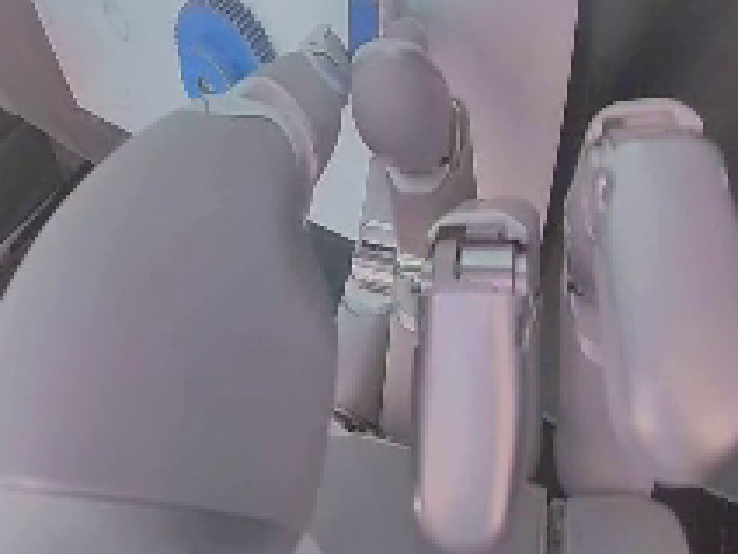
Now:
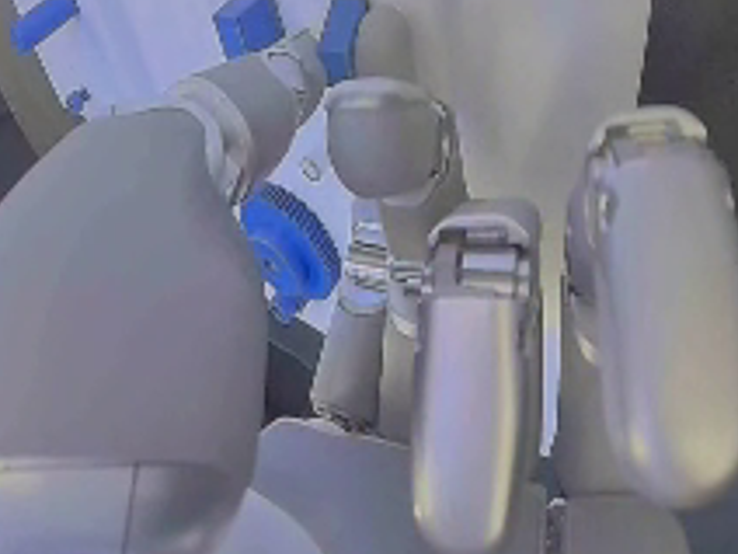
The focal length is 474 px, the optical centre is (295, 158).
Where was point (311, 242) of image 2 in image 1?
[244, 43]
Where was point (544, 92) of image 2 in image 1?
out of view
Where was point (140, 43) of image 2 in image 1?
out of view
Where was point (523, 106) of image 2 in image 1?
out of view
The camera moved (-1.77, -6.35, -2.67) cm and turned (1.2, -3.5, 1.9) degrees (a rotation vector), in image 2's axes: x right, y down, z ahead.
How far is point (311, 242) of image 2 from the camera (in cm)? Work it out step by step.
Match in image 1: (244, 43)
Lens distortion: too large to triangulate
Estimated depth ~ 21.7 cm
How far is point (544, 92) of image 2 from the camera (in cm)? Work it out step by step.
Match in image 1: out of view, so can't triangulate
Estimated depth ~ 11.3 cm
